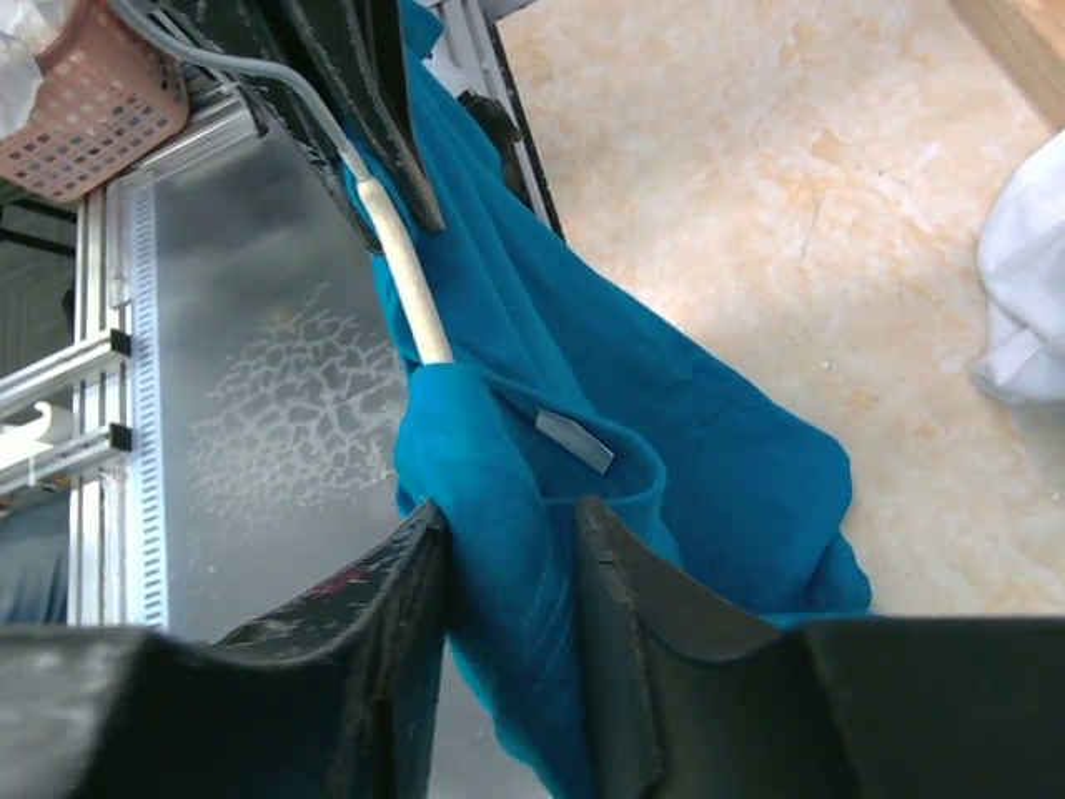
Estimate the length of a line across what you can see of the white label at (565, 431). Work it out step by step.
Physical size ≈ 2.5 cm
Edges: (538, 412), (610, 464)
Size in pixels = √((610 − 538)² + (464 − 412)²) = 89 px
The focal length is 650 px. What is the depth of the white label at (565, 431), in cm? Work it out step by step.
Depth = focal length × physical size ÷ size in pixels = 650 × 2.5 ÷ 89 = 18.3 cm
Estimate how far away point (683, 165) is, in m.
0.607
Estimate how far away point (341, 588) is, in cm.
8.6
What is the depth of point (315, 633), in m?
0.067
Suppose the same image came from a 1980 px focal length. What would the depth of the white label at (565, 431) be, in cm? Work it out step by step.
Depth = focal length × physical size ÷ size in pixels = 1980 × 2.5 ÷ 89 = 55.6 cm
